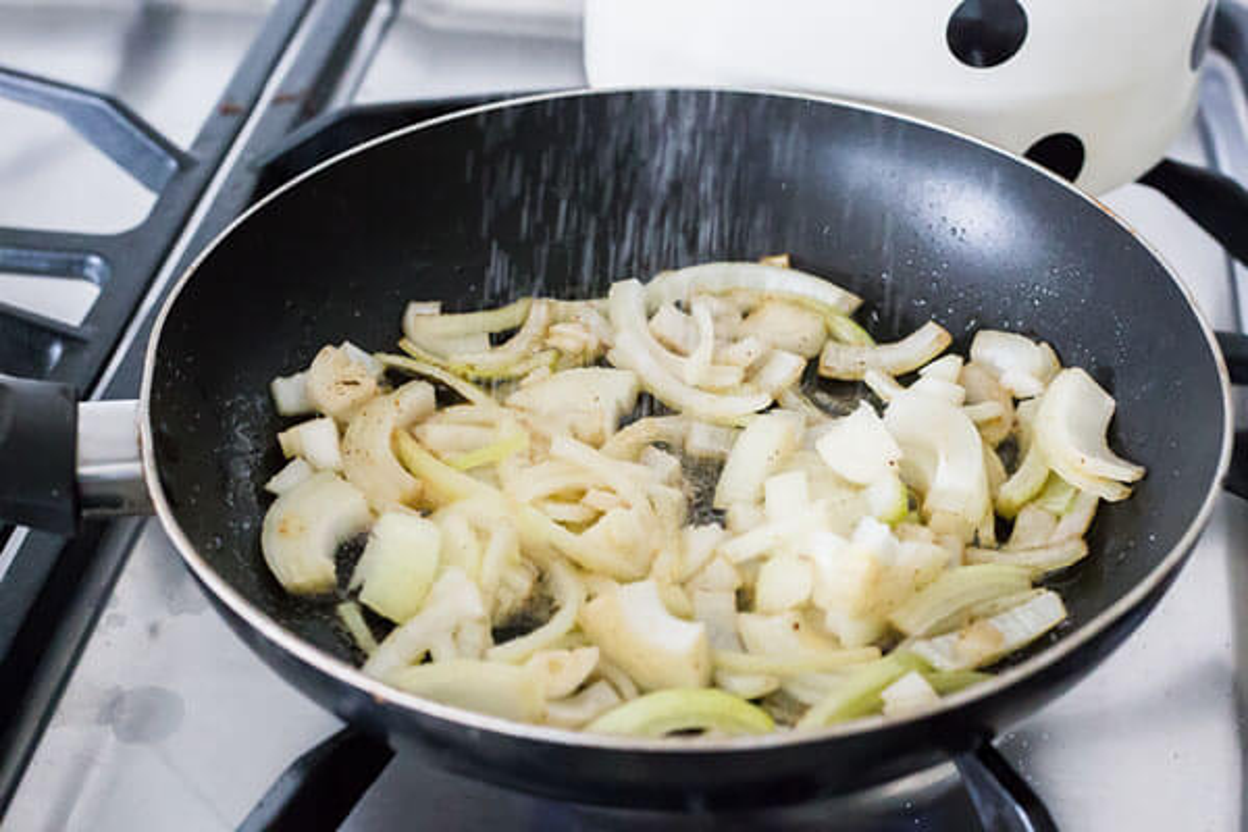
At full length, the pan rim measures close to 0.25 m.
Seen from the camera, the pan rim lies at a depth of 0.48 m.
